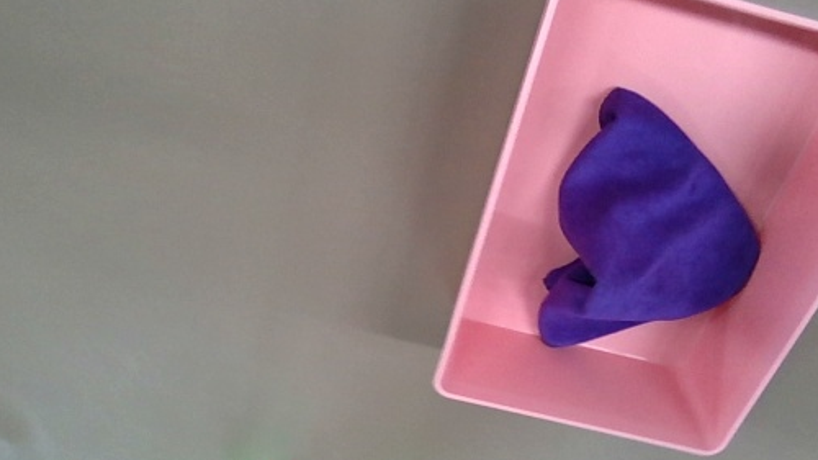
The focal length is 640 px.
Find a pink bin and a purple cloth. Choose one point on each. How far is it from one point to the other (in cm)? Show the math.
Pink bin: pixel (503, 234), depth ≈ 53.3 cm
Purple cloth: pixel (651, 216), depth ≈ 47.4 cm
Offset across the image ≈ 10.6 cm
Depth offset = 53.3 − 47.4 = 5.9 cm
Total distance = √(offset across the image² + depth offset²) = √(10.6² + 5.9²) = 12.1 cm
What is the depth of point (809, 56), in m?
0.441
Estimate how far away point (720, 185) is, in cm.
47.6
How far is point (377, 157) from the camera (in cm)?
50.6
